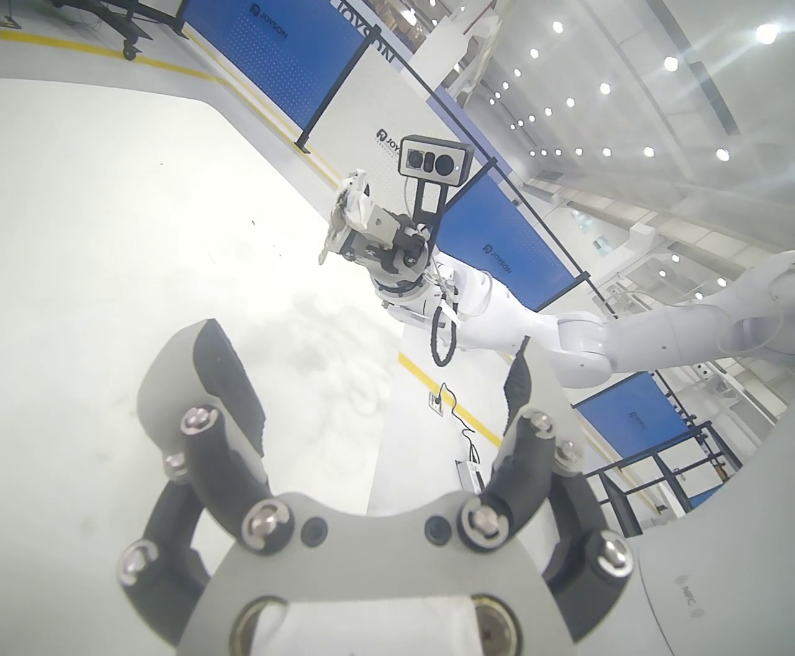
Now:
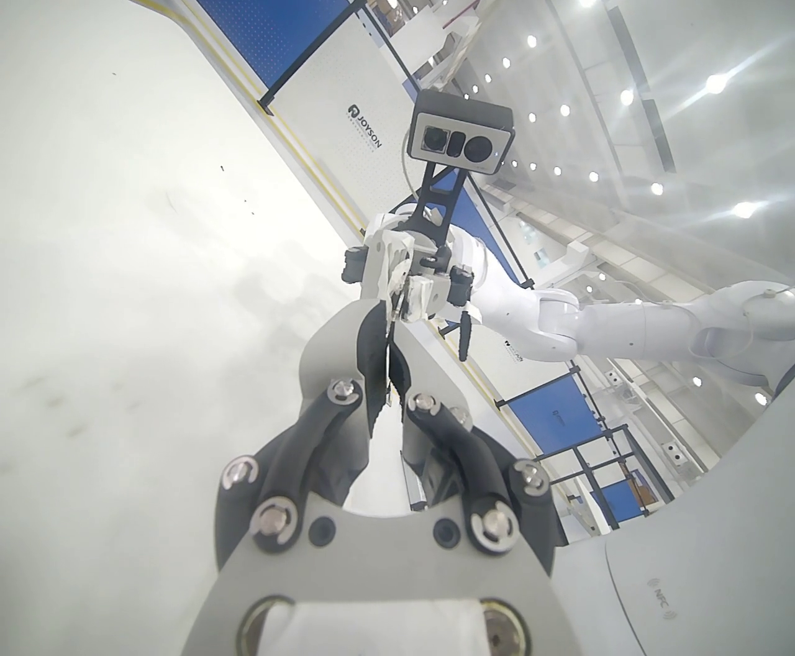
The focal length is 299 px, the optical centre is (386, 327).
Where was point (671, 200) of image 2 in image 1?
[741, 165]
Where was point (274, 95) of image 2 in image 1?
[309, 134]
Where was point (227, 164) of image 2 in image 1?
[261, 213]
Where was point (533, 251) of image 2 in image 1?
[591, 240]
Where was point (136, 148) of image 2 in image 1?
[185, 221]
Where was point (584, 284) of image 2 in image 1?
[656, 268]
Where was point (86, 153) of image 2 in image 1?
[149, 233]
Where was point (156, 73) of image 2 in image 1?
[197, 154]
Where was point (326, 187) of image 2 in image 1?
hidden
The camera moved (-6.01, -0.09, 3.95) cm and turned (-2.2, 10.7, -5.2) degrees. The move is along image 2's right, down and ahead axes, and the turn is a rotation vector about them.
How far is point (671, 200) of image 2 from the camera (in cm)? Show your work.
In image 1: (741, 165)
Lens distortion: too large to triangulate
Estimated depth ≈ 417.0 cm
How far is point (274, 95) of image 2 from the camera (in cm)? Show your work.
In image 1: (309, 134)
Lens distortion: too large to triangulate
Estimated depth ≈ 250.5 cm
